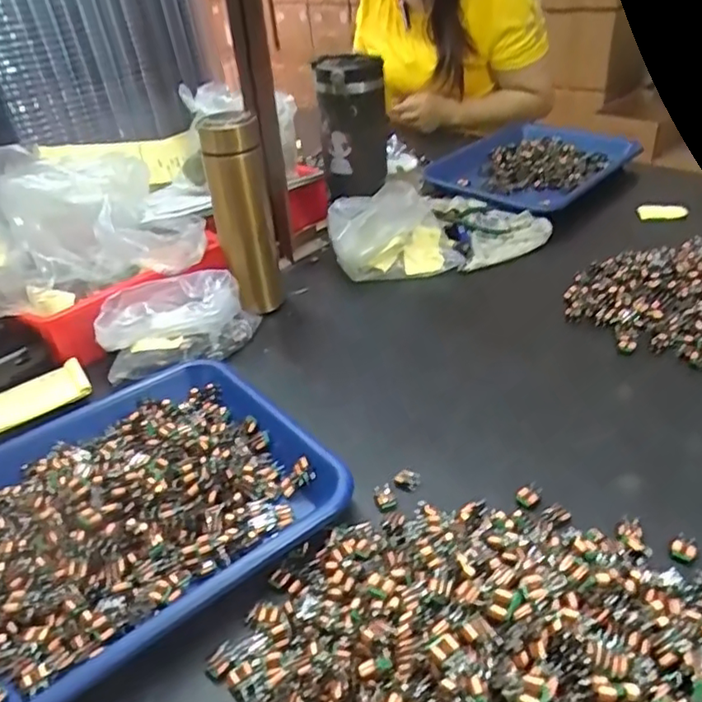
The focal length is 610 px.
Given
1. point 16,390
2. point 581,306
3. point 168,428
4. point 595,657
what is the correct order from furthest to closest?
point 581,306 → point 16,390 → point 168,428 → point 595,657

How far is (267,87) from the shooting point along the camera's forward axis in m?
0.723

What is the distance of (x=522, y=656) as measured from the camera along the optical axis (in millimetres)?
305

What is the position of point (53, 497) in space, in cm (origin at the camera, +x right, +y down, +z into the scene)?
(-22.3, 11.0, 45.6)

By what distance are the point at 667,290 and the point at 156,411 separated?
1.774 feet

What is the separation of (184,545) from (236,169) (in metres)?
0.388

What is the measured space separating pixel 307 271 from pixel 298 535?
450 millimetres

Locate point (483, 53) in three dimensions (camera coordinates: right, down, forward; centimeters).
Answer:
(25.0, -56.1, 114.8)

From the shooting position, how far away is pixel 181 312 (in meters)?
0.614

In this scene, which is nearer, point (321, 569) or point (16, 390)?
point (321, 569)

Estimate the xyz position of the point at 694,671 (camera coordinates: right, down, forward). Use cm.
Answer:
(18.3, 17.0, 32.3)

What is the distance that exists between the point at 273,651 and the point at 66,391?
35.9 cm

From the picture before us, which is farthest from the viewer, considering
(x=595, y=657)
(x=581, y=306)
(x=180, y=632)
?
(x=581, y=306)

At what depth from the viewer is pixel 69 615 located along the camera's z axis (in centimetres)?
40.5

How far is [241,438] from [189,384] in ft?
0.318

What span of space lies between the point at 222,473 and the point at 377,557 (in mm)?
151

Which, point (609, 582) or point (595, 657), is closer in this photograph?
point (595, 657)

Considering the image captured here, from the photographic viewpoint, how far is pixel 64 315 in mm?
622

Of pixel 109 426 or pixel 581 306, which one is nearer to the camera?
pixel 109 426

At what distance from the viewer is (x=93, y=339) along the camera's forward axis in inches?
24.89

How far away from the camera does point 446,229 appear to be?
32.48 inches

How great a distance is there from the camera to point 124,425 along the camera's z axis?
0.542 meters

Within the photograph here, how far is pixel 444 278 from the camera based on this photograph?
78.0cm
